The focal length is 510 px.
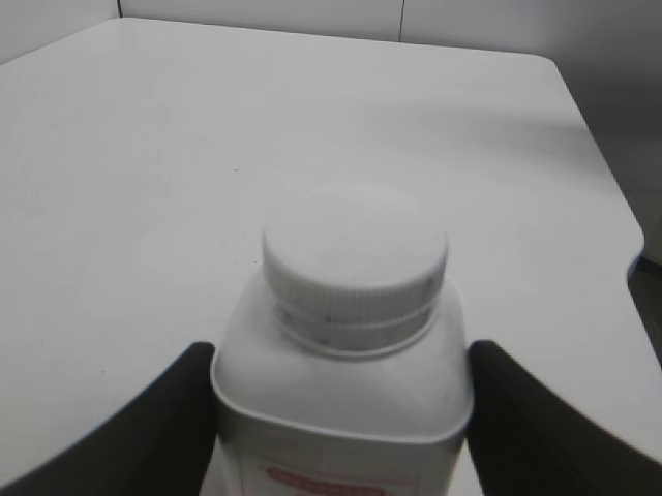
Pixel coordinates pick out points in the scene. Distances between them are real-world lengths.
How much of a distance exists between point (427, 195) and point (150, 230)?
179 millimetres

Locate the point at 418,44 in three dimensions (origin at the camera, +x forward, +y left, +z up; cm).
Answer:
(63.1, -10.8, 23.0)

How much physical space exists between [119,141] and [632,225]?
365 mm

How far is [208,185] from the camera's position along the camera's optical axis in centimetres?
34.7

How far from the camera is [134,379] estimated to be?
0.217 meters

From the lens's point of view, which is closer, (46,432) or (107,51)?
(46,432)

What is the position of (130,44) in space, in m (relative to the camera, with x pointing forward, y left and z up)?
(0.595, 0.232, 0.216)

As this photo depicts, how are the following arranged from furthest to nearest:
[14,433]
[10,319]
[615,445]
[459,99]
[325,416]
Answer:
[459,99]
[10,319]
[14,433]
[325,416]
[615,445]

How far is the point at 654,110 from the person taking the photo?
2.061ft

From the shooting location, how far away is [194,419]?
0.333 feet

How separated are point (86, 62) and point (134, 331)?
0.412 meters

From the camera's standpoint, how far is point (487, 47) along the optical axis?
623 millimetres

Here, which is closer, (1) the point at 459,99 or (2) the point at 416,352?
(2) the point at 416,352

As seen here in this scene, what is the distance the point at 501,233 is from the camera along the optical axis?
31.0cm

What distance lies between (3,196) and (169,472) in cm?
30.8

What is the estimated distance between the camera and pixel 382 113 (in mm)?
455

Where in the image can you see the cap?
(354,253)

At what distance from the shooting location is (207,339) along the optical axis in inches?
9.28
